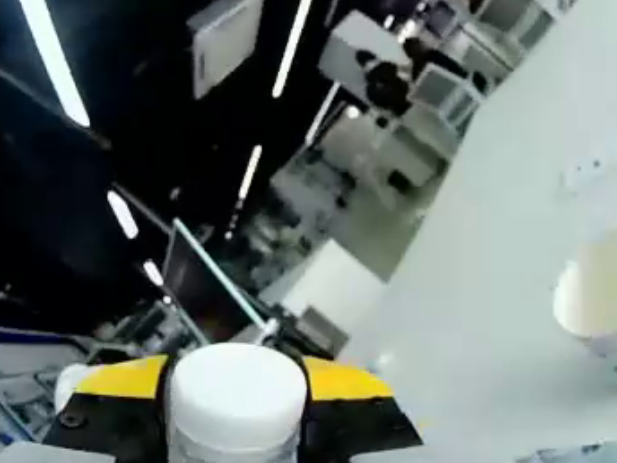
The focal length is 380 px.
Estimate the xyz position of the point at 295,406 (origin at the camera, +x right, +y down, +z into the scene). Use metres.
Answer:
(-0.002, 0.043, 0.087)

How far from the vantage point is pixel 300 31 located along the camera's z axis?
181.93 inches

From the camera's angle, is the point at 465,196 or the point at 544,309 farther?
the point at 465,196

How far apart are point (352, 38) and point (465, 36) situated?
2.298 m

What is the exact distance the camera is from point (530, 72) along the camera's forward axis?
2.394 feet

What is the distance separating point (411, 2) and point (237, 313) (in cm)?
351.9

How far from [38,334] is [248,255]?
3182 mm

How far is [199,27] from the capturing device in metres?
2.712

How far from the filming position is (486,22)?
2010 mm

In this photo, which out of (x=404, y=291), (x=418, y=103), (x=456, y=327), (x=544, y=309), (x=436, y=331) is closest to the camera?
(x=544, y=309)

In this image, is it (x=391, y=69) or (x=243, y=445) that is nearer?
(x=243, y=445)

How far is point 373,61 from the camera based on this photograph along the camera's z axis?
3.281m

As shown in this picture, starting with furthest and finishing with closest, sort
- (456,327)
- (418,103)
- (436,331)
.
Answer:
(418,103) → (436,331) → (456,327)

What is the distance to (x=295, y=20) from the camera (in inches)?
172.04

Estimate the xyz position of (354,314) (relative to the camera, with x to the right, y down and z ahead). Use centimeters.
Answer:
(27.1, 47.4, 213.0)

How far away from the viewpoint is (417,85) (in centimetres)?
285.2

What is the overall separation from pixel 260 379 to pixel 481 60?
3796mm

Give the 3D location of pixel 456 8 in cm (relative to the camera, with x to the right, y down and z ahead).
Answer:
(147.5, -195.2, 286.6)

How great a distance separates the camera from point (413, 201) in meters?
4.423

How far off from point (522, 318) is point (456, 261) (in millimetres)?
241

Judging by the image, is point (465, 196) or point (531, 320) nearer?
point (531, 320)

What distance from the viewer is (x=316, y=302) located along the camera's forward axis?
2.097m

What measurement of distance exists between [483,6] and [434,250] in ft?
6.749
